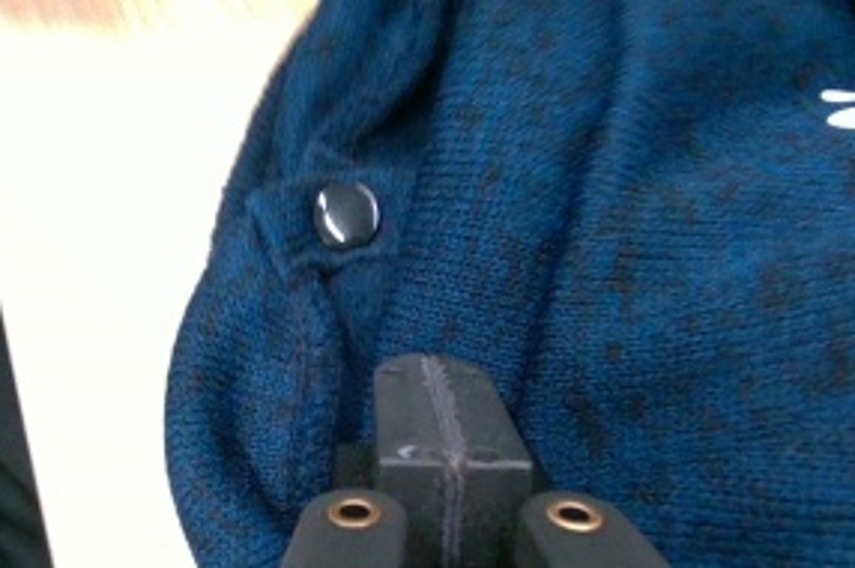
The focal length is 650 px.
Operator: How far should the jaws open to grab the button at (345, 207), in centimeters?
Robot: 1.4 centimeters
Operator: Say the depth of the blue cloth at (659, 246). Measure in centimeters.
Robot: 12.9 centimeters
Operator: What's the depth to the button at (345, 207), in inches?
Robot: 5.7 inches
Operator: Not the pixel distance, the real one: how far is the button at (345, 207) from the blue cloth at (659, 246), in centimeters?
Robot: 6.5 centimeters
